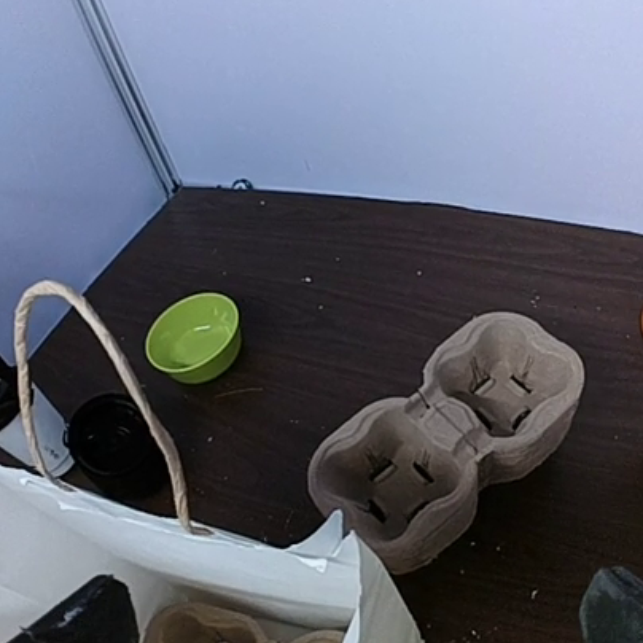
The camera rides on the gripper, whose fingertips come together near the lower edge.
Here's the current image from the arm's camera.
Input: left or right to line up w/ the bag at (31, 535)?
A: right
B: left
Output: B
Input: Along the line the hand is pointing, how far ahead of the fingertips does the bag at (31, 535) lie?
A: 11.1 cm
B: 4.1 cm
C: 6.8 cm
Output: A
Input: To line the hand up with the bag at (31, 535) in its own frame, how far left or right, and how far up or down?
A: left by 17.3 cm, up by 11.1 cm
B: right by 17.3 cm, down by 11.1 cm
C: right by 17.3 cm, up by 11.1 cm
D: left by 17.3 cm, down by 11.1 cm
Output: D
